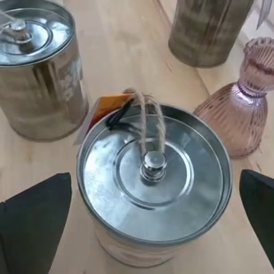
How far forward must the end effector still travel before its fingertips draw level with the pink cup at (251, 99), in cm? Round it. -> Something like 10 centimeters.
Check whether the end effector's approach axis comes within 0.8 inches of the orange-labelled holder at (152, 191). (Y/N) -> Y.
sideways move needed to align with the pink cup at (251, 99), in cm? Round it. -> 8 centimeters to the right.
